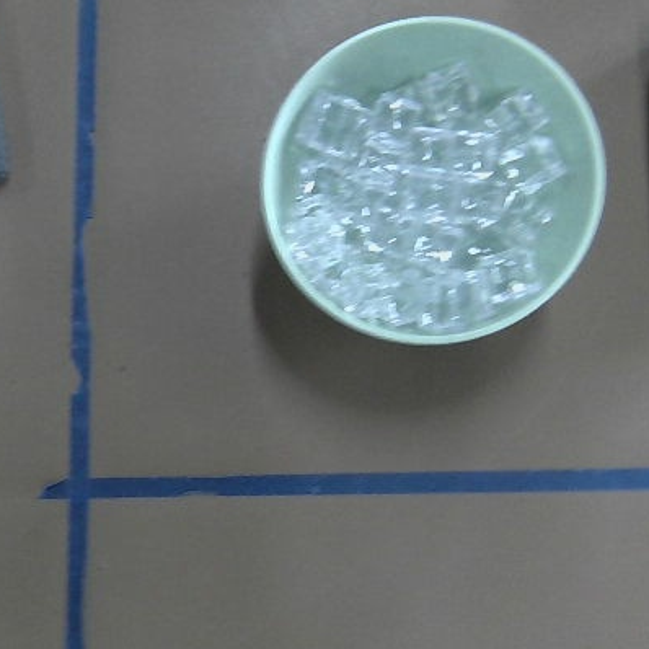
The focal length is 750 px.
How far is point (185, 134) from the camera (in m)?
0.38
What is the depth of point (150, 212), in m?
0.38
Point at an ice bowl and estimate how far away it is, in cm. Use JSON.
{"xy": [274, 178], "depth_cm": 31.8}
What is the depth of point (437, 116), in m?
0.33
